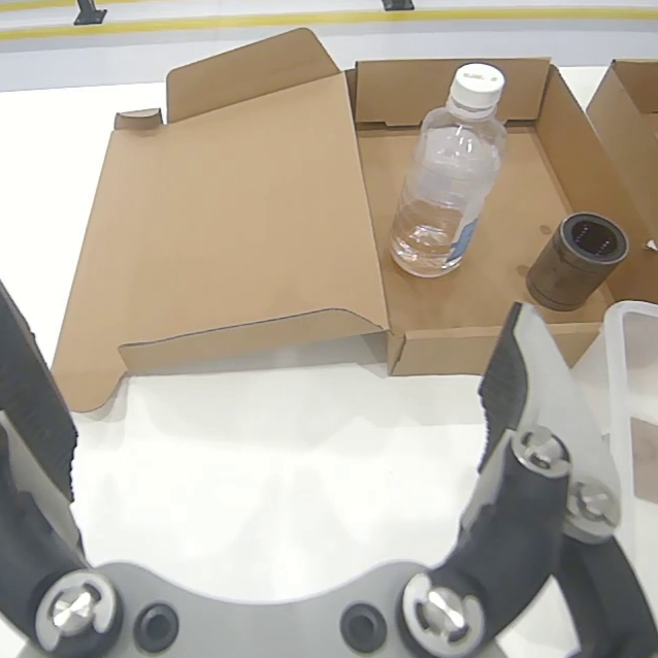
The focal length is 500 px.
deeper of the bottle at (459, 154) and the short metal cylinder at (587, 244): The short metal cylinder.
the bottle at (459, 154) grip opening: 5.7 centimetres.
